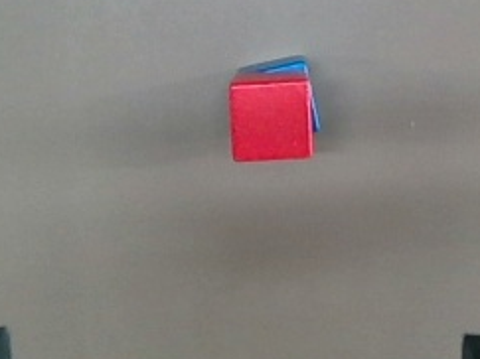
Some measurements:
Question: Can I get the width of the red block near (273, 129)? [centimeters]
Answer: Best guess: 4.9 cm.

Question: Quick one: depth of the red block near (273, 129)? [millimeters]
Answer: The camera is 460 mm from the red block near (273, 129).

